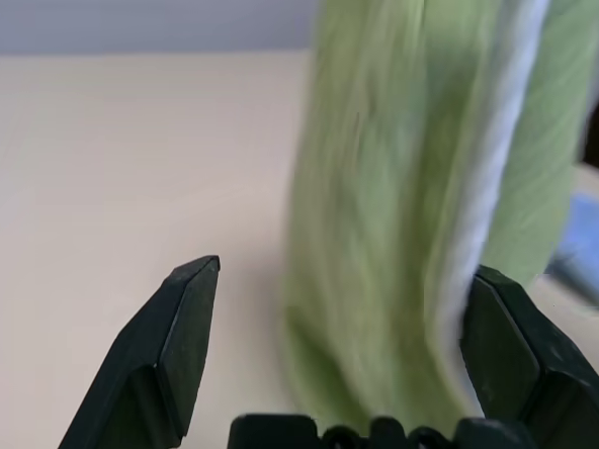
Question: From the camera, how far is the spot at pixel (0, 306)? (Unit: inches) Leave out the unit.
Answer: 9.7

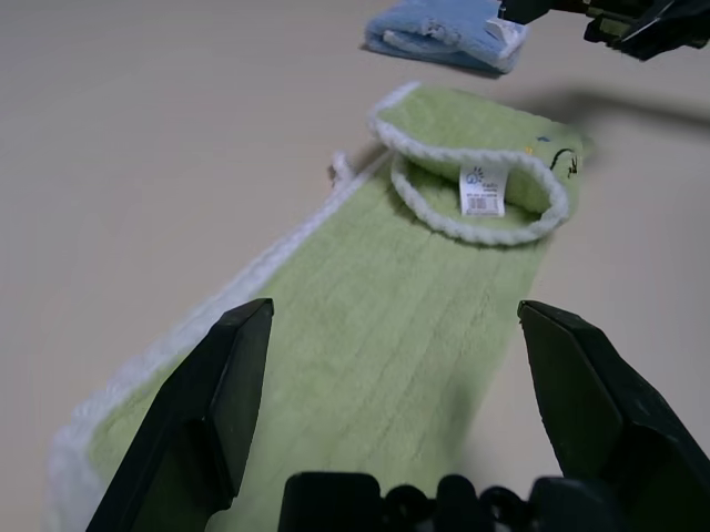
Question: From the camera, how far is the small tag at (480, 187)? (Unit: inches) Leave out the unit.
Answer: 9.3

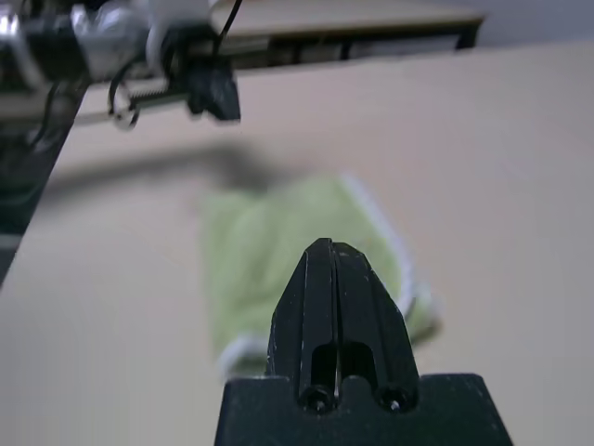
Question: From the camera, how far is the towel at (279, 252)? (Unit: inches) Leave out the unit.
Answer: 9.5

